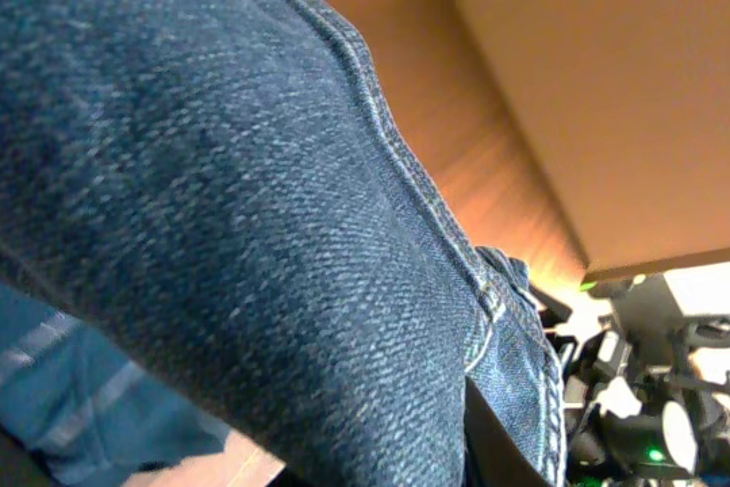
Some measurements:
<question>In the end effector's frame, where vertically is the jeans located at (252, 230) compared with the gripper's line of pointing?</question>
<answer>4.5cm up</answer>
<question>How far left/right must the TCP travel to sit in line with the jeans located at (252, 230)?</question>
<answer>2.3cm left</answer>
